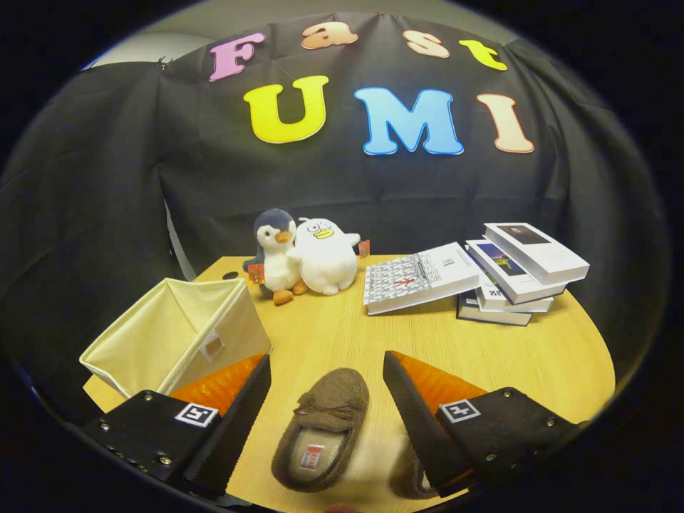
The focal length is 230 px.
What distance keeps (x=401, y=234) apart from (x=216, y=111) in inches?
36.21

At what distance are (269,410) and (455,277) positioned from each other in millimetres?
416

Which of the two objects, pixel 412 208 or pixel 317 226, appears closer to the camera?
pixel 317 226

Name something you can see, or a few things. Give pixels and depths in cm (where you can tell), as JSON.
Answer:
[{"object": "fabric box", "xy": [177, 334], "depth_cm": 35.1}, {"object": "table", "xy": [548, 356]}]

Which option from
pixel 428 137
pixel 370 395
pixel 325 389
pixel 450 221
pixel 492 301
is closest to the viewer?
pixel 325 389

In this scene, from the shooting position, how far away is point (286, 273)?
0.535 meters

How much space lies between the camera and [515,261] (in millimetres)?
402

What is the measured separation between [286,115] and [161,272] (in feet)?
2.923

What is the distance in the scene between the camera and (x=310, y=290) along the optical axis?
56.4 cm

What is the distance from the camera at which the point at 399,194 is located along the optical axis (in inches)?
29.84

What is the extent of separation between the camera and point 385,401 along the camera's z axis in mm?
273

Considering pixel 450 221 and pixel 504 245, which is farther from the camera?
pixel 450 221

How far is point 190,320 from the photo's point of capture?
0.375m

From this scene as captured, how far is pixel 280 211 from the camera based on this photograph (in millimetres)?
530

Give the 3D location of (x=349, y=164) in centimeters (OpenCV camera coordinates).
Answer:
(2.9, -35.6, 73.9)

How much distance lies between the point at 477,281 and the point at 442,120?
2.076 feet

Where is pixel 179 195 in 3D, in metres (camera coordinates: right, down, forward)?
(-0.721, -0.325, 0.831)

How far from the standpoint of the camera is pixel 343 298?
0.519 metres
